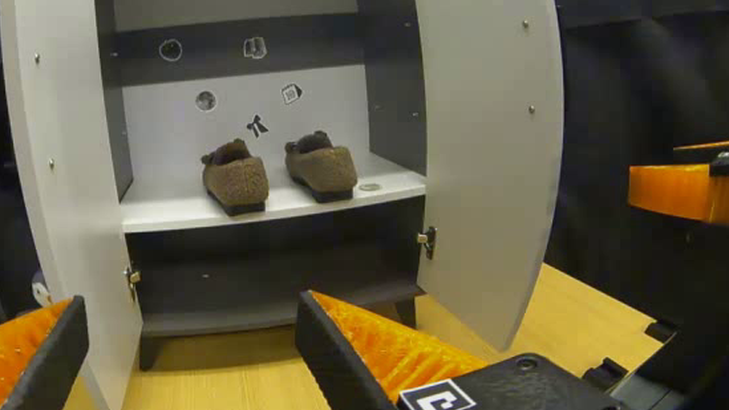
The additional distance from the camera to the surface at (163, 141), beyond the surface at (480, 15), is 28 cm.
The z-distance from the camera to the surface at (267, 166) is 81 cm.
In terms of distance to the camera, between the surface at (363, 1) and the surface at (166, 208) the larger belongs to the surface at (363, 1).
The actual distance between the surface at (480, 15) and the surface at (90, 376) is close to 58 cm.
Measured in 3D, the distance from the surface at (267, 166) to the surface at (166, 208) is 28 cm.
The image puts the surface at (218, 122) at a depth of 74 cm.
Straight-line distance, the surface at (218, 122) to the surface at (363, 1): 39 cm.
